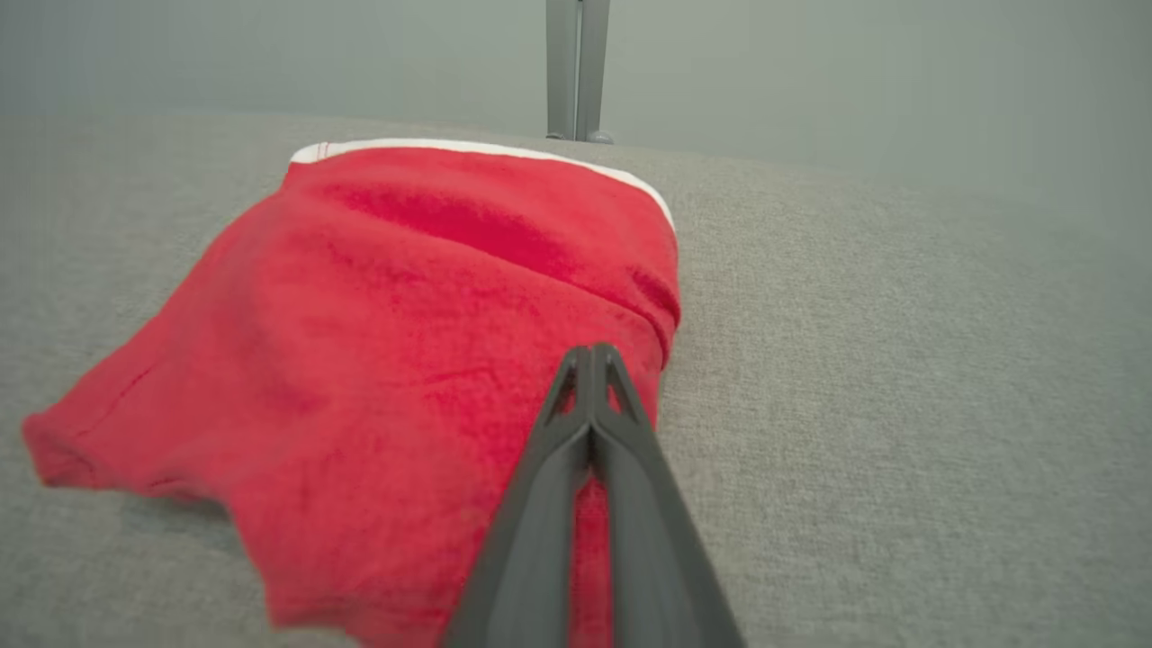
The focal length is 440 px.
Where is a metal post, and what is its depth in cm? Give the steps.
Location: (576, 68)
Edges: (546, 71), (603, 71)
Apparent size = 603 - 546 = 57 px
True size ~ 7.3 cm
Depth = focal length * true size / apparent size = 440 * 7.3 / 57 = 56.4 cm
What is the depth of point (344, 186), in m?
0.135
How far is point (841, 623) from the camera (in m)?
0.114
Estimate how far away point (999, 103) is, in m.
0.519
